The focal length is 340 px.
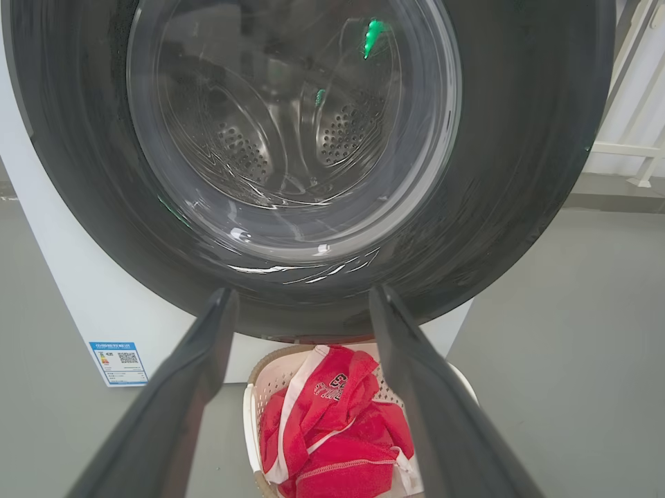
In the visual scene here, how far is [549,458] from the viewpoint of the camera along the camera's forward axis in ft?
1.801

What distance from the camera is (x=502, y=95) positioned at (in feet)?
0.992

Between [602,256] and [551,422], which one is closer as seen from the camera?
[551,422]

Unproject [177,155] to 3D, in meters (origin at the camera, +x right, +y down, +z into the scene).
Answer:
(-0.168, -0.101, 0.352)

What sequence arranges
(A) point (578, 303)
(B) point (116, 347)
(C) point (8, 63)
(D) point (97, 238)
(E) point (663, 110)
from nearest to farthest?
(C) point (8, 63)
(D) point (97, 238)
(B) point (116, 347)
(A) point (578, 303)
(E) point (663, 110)

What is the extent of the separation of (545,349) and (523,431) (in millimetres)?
215

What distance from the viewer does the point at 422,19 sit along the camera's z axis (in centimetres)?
31.5

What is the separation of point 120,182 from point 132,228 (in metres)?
0.050

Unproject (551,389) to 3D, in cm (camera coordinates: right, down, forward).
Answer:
(40.1, 25.8, 65.7)

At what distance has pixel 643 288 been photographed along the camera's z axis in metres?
0.931

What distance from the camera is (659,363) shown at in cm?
72.6

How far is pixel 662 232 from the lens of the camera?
117.8 cm

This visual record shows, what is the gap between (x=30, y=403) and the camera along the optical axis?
1.720ft

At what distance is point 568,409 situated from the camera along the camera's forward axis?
24.54 inches

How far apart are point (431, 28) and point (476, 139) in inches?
4.47

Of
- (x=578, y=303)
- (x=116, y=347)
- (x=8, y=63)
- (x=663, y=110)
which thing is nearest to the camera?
(x=8, y=63)

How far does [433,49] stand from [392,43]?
0.132ft

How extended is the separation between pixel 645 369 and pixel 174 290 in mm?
893

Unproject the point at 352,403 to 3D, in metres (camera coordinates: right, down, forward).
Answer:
(0.024, 0.195, 0.437)

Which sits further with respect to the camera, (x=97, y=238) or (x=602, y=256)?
(x=602, y=256)

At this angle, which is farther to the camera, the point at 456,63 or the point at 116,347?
the point at 116,347

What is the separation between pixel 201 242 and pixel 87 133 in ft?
0.504

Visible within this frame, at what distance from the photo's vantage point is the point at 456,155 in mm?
344
